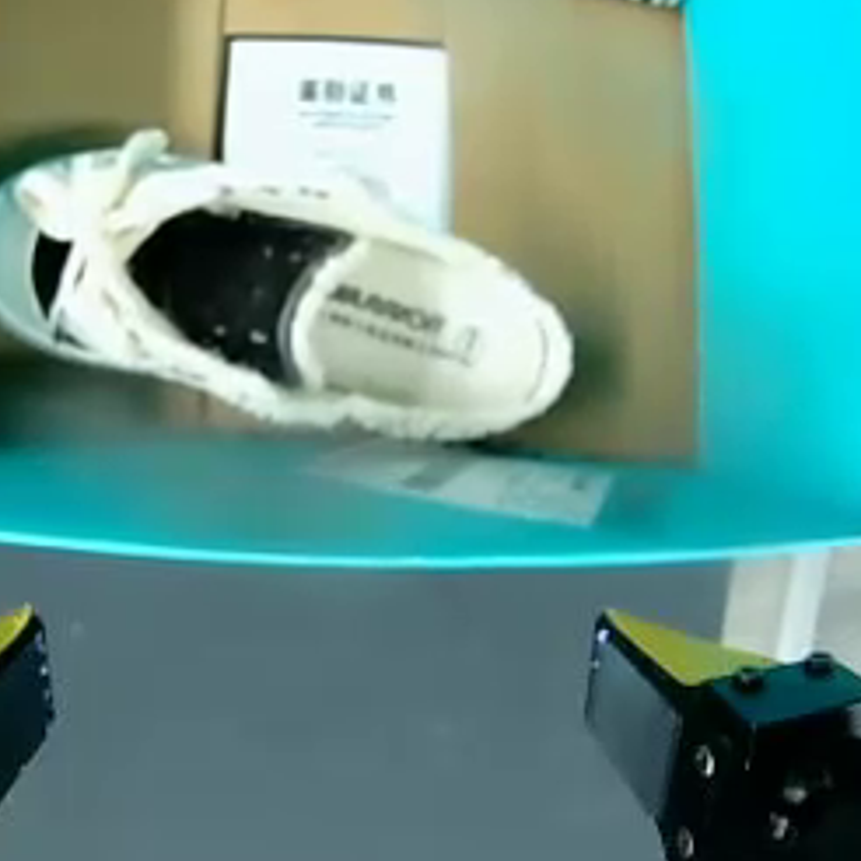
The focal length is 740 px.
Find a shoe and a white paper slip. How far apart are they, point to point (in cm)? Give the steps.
Shoe: at (302, 306), depth ≈ 26.0 cm
White paper slip: at (358, 106), depth ≈ 34.4 cm
Difference in the image plane ≈ 10.8 cm
Depth difference = 34.4 − 26.0 = 8.4 cm
Distance = √(difference in the image plane² + depth difference²) = √(10.8² + 8.4²) = 13.7 cm
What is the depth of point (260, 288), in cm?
26.8
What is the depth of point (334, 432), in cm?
37.2
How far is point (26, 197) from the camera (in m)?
0.275
